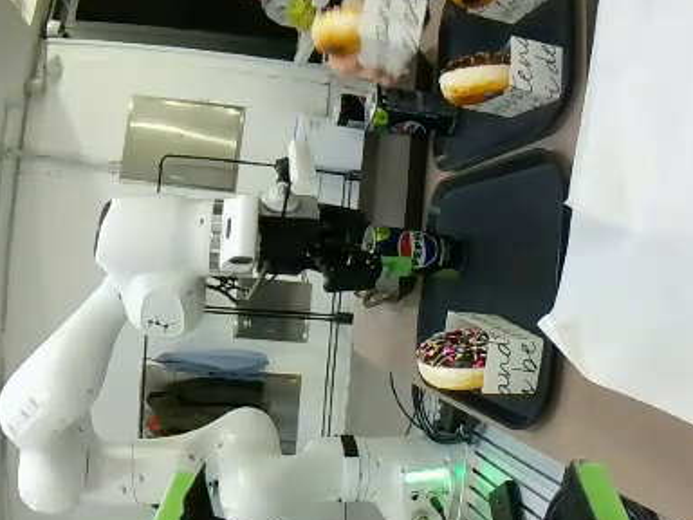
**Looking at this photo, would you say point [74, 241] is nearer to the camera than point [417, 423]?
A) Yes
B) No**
B)

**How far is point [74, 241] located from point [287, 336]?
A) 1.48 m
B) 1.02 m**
A)

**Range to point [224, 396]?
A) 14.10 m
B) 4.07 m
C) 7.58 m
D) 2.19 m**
B)

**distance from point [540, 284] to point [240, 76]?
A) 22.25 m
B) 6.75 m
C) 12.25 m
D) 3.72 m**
D)

